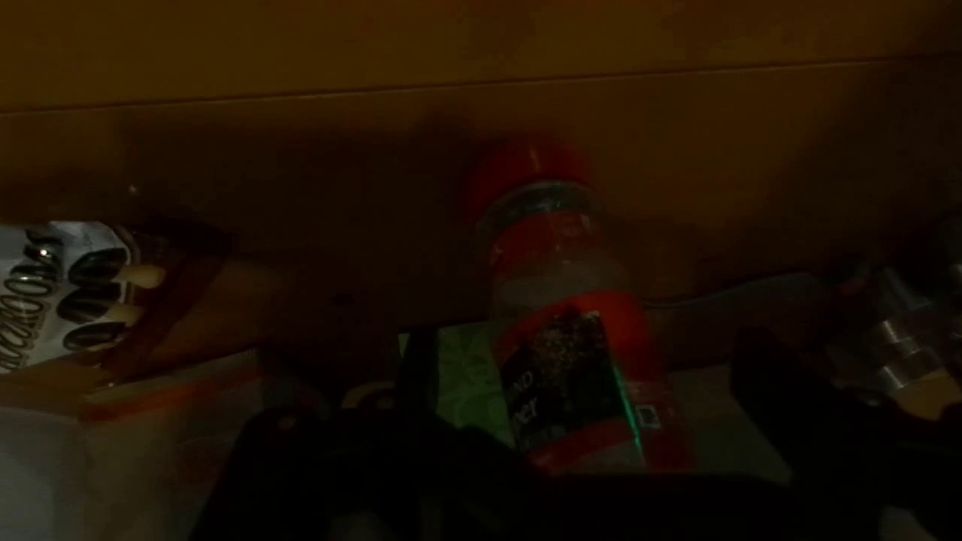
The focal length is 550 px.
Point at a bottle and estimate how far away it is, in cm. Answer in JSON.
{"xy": [592, 412], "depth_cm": 15.1}
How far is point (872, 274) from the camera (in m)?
0.358
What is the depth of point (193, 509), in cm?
25.8
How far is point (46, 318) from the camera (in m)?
0.186
